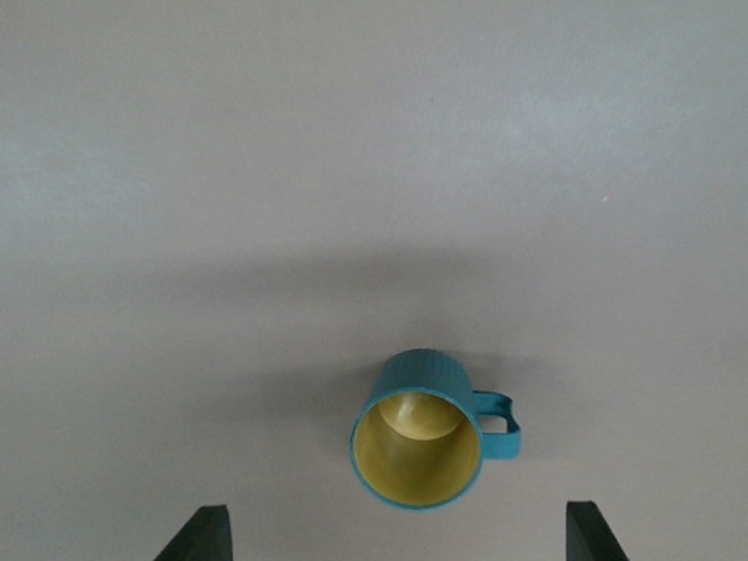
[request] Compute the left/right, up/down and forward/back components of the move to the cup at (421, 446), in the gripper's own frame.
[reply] right: 0.2 centimetres, then down: 7.9 centimetres, then forward: 26.3 centimetres
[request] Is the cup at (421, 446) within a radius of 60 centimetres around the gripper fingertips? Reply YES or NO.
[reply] YES
